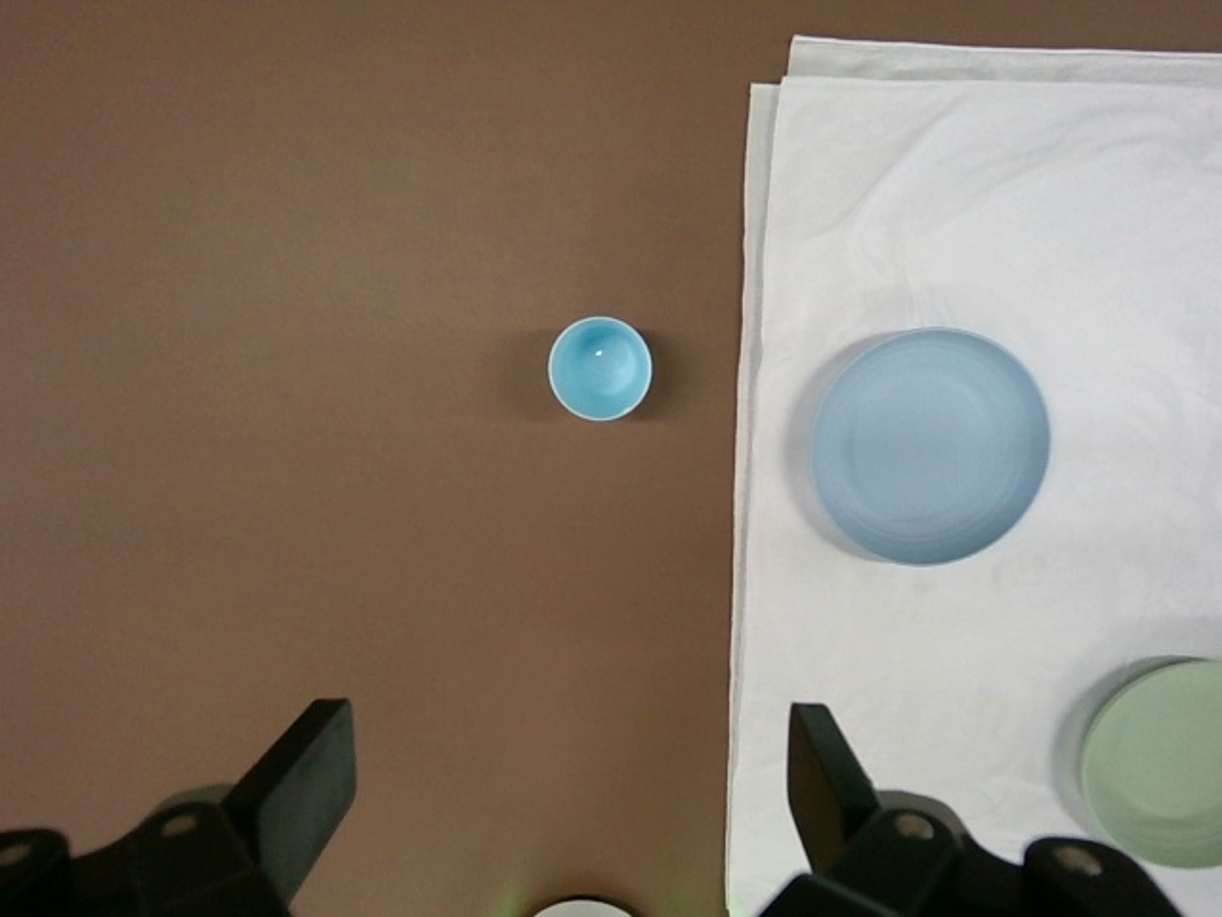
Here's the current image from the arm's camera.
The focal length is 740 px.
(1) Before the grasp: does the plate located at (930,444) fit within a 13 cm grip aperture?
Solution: no
